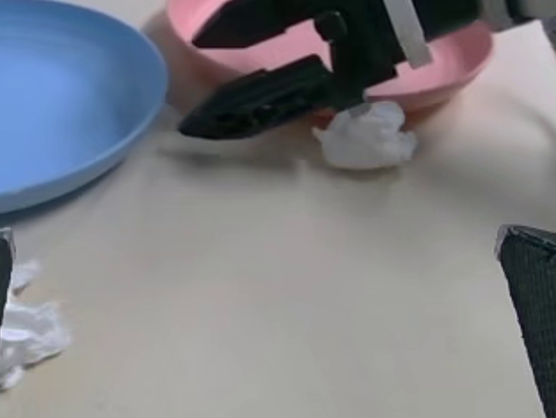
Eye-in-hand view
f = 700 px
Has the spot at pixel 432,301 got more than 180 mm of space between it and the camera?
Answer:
yep
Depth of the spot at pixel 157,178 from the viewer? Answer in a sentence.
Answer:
The distance from the camera to the spot at pixel 157,178 is 320 mm.
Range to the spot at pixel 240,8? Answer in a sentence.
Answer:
The z-distance from the camera to the spot at pixel 240,8 is 360 mm.
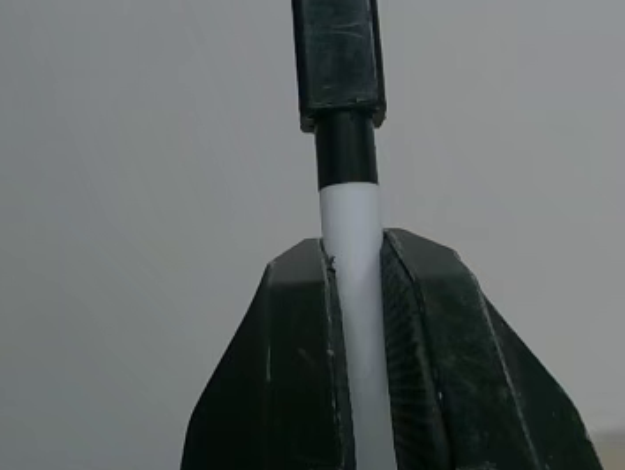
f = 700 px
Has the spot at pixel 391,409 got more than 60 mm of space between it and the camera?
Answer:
yep
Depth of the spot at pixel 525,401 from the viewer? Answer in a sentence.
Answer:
The distance from the camera to the spot at pixel 525,401 is 65 mm.
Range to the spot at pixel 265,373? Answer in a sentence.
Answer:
The z-distance from the camera to the spot at pixel 265,373 is 68 mm.
